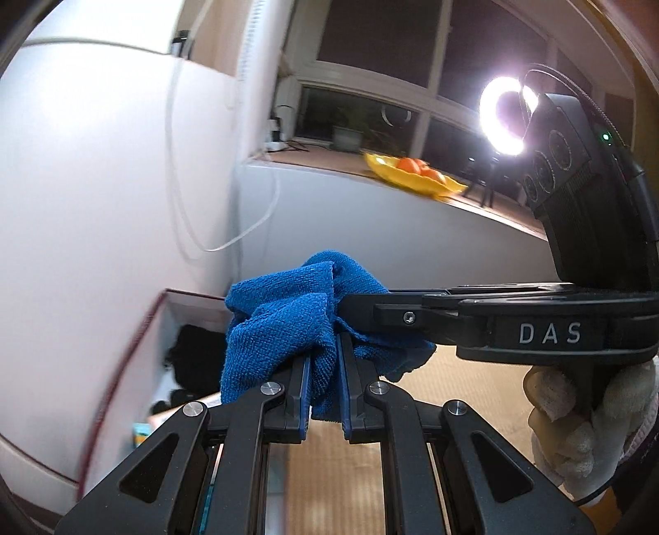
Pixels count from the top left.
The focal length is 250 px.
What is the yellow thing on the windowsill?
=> It is a yellow bowl or dish holding some round orange-red items that look like fruit.
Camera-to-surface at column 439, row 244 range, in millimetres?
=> 644
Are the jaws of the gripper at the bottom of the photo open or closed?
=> They are partly open, with a gap between the two jaws and fabric bunched up between them.
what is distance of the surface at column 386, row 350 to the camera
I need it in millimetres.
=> 120
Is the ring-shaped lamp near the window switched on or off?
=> The ring-shaped lamp is switched on and glowing bright white.
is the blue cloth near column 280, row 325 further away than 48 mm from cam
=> yes
